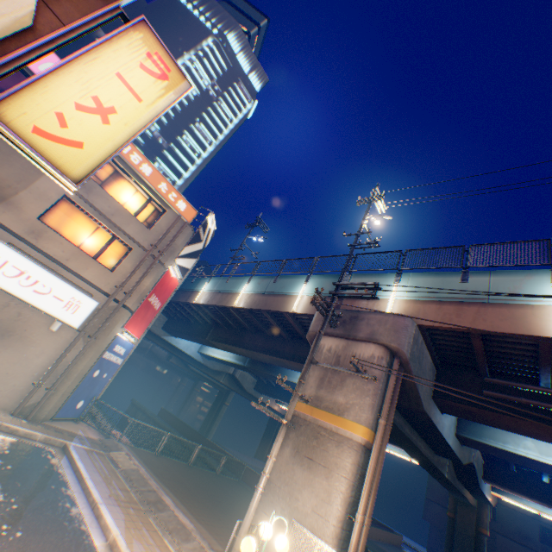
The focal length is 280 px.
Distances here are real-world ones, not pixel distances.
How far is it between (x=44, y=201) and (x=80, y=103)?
1028 cm

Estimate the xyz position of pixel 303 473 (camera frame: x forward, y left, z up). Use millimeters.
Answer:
(8852, -871, -6348)

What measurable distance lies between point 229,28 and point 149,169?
58603mm

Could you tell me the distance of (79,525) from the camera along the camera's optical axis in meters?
7.05

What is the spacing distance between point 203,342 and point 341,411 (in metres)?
19.2

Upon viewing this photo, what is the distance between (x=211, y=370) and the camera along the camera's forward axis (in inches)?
1411

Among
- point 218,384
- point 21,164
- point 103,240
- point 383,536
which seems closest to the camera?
point 21,164

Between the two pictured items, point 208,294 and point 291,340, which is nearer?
point 291,340

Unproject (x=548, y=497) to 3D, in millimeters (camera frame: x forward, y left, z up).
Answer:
(18844, -18579, -15104)

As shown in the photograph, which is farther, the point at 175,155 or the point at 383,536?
the point at 175,155

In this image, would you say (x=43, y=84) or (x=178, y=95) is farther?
(x=178, y=95)

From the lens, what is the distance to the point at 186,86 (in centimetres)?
580

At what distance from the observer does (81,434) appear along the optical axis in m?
12.8

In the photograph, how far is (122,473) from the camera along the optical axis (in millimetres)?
10867

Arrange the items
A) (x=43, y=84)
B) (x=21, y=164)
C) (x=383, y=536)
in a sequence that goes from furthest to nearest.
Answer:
1. (x=383, y=536)
2. (x=21, y=164)
3. (x=43, y=84)

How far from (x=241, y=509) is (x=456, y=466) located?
16.6m

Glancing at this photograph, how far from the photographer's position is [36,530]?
6.18 meters

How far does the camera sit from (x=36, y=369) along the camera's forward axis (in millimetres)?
11734

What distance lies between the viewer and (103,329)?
1327 centimetres

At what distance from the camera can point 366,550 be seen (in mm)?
13070

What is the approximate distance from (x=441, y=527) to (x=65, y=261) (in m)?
50.3

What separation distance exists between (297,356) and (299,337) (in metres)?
1.31

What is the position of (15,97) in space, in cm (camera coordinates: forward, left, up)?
(388, 367, 250)
